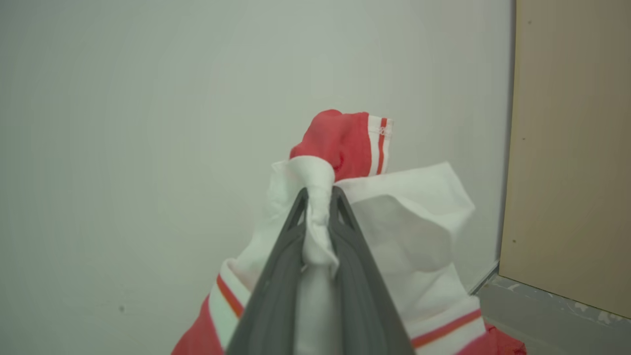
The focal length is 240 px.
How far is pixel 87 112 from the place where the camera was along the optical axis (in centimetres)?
28.2

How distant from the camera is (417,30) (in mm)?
570

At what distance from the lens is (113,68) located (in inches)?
11.42

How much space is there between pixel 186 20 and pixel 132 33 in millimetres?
70

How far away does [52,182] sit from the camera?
0.27 m

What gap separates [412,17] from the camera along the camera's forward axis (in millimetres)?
551

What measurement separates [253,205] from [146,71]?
0.25 metres

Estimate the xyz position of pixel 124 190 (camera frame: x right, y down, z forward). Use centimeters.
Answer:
(-25.3, 2.6, 31.3)

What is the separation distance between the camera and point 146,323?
344 millimetres

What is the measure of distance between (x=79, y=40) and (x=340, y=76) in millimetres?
396

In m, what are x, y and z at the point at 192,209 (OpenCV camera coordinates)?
(-0.186, 0.059, 0.364)

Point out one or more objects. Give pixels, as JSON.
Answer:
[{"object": "garment", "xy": [345, 143]}]

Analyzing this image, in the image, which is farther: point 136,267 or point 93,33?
point 136,267

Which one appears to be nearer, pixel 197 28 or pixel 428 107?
pixel 197 28

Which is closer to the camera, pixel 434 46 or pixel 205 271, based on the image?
pixel 205 271

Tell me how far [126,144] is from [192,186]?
0.10 meters

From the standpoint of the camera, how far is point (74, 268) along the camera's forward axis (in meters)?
0.29

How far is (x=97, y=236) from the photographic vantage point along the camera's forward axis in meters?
0.30
